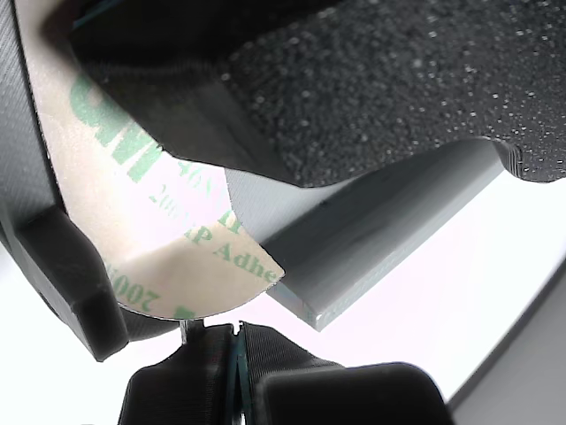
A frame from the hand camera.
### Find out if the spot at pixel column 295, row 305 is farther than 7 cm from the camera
Yep.

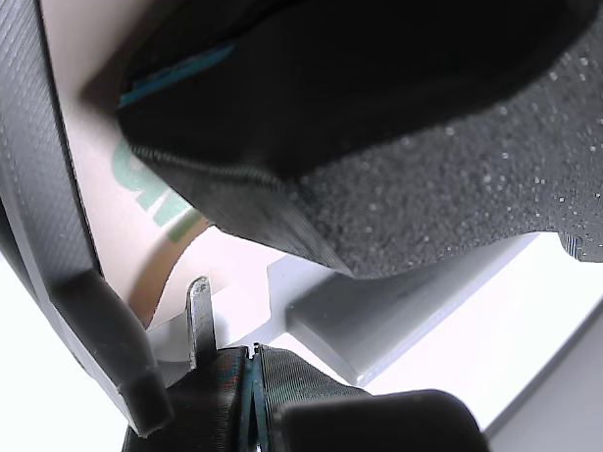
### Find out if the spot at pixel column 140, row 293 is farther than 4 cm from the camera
Yep.

